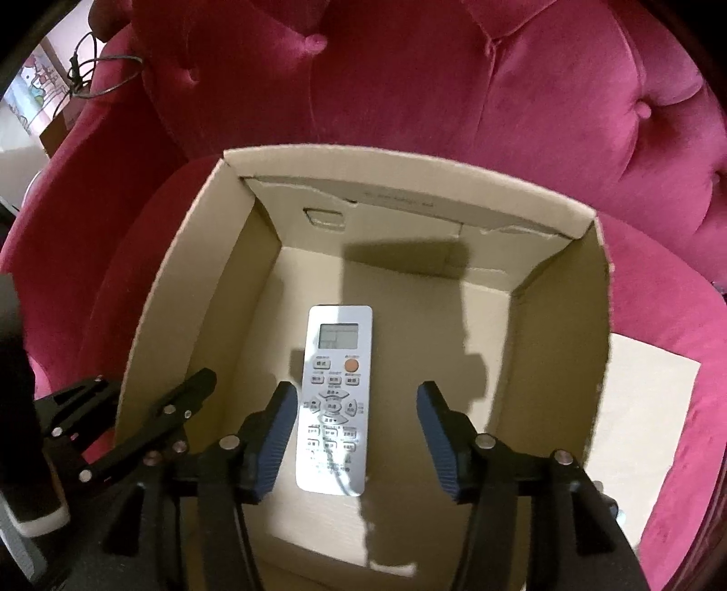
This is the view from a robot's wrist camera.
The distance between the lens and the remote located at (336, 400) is 178 mm.
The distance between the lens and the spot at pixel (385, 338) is 206 mm.
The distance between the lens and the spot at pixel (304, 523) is 170 mm.
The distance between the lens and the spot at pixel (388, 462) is 179 mm.
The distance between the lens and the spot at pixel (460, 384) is 189 mm.
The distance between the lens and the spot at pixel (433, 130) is 243 mm.
